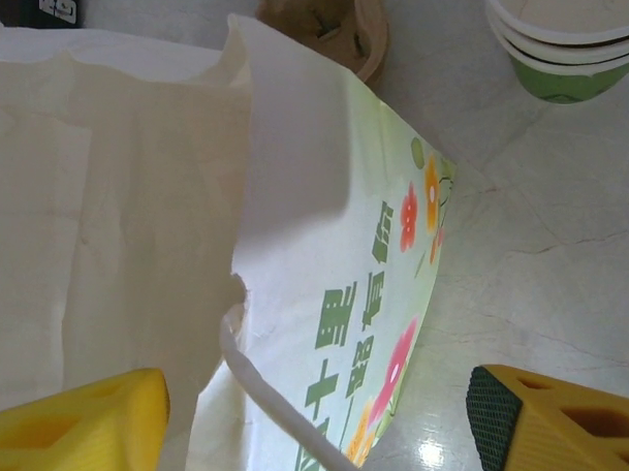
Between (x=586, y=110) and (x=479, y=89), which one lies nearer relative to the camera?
(x=586, y=110)

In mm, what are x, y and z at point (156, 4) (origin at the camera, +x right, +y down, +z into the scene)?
(-175, -255, 444)

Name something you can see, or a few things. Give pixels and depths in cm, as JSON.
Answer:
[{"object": "takeout coffee", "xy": [561, 40], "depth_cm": 15.1}]

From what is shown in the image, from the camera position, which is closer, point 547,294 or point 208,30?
point 547,294

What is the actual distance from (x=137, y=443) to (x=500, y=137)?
0.954 ft

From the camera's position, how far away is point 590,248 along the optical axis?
0.266 meters

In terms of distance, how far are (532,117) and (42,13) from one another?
52.4 cm

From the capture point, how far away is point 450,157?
306mm

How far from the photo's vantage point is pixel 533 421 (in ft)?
0.220

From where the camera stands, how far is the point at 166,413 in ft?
0.307

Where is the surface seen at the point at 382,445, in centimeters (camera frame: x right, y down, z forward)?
(5.7, 17.5, 33.6)

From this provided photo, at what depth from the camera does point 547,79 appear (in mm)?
206

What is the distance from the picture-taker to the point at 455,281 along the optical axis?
0.306 meters

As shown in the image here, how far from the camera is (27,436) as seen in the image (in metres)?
0.069

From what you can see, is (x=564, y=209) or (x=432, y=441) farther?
(x=432, y=441)

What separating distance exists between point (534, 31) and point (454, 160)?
0.152 meters

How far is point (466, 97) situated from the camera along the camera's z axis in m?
0.299
